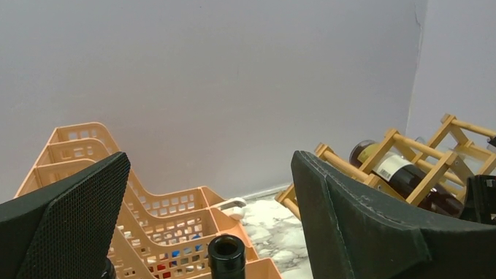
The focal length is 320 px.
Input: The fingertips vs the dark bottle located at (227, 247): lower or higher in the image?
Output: higher
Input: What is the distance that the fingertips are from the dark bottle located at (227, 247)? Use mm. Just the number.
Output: 135
